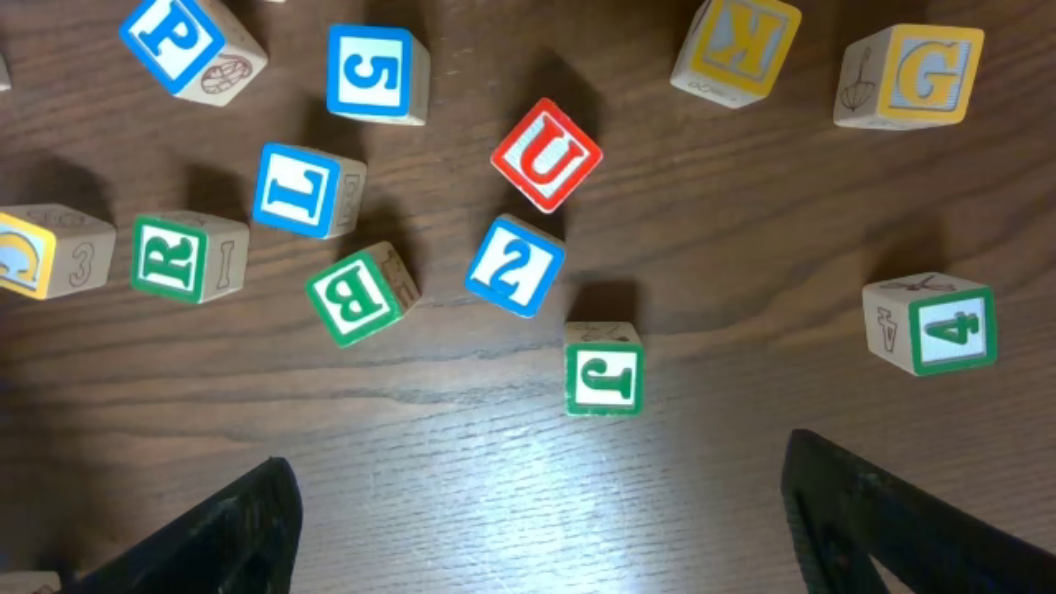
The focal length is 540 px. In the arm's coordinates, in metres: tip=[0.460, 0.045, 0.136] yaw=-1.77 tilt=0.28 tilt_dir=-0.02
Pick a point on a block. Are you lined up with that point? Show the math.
Block: pixel (929, 311)
Going straight down, the gripper lands at: (540, 323)
Error right in the image ≈ 0.145 m
Error up in the image ≈ 0.014 m
Image right, in the arm's axes = (cos(yaw), sin(yaw)) = (cos(-1.77), sin(-1.77)) = (-0.198, -0.980)
Image up, in the arm's axes = (-sin(yaw), cos(yaw)) = (0.980, -0.198)
Move = error right × image right + error up × image up = 0.145 × (-0.198, -0.980) + 0.014 × (0.980, -0.198) = (-0.015, -0.145) m
New position = tip + move = (0.460, 0.045) + (-0.015, -0.145) = (0.445, -0.100) m
Length of the move = √((-0.015)² + (-0.145)²) = 0.146 m
Lined up (within 0.02 m)? 0.146 ≥ 0.02, so no
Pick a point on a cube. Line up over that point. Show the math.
Cube: pixel (743, 30)
Going straight down, the gripper lands at: (540, 323)
Error right in the image ≈ 0.068 m
Error up in the image ≈ 0.110 m
Image right, in the arm's axes = (cos(yaw), sin(yaw)) = (cos(-1.77), sin(-1.77)) = (-0.198, -0.980)
Image up, in the arm's axes = (-sin(yaw), cos(yaw)) = (0.980, -0.198)
Move = error right × image right + error up × image up = 0.068 × (-0.198, -0.980) + 0.110 × (0.980, -0.198) = (0.094, -0.088) m
New position = tip + move = (0.460, 0.045) + (0.094, -0.088) = (0.554, -0.043) m
Length of the move = √(0.094² + (-0.088)²) = 0.129 m
Lined up to begin with (within 0.02 m)? 0.129 ≥ 0.02, so no
